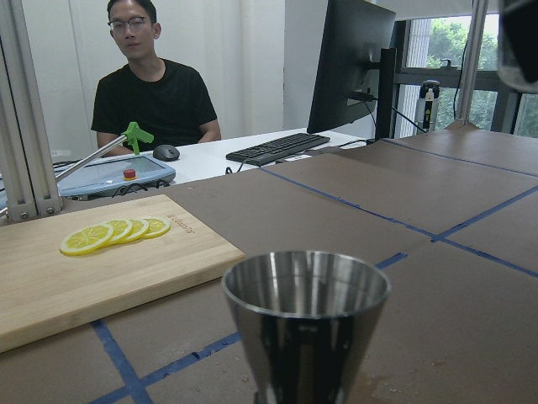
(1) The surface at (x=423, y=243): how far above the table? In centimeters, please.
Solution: 0.0
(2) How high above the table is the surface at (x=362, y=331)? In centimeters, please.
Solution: 15.6
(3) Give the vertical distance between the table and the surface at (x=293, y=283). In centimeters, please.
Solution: 14.8
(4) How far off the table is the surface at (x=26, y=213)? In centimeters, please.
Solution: 1.5
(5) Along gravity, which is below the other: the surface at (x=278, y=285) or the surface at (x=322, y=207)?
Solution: surface at (x=322, y=207)
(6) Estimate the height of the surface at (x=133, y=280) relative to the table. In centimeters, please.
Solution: 1.7
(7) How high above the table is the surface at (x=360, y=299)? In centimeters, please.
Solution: 14.8
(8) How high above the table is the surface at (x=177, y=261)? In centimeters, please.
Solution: 1.7
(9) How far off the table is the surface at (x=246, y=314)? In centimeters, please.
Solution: 16.2
